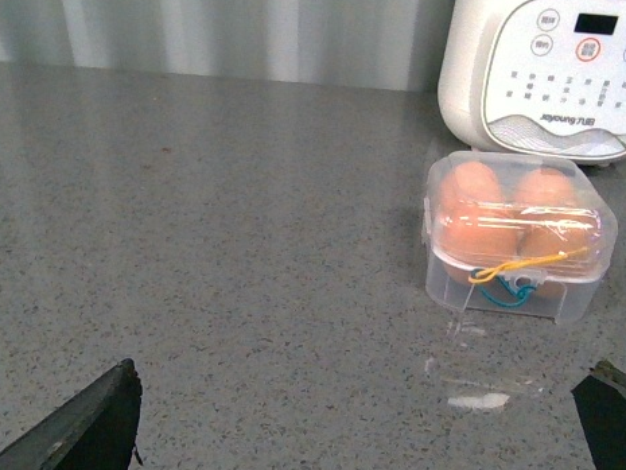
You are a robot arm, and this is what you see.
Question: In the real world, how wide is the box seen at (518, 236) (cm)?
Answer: 10.4 centimetres

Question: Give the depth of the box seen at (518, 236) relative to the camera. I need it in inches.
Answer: 11.7 inches

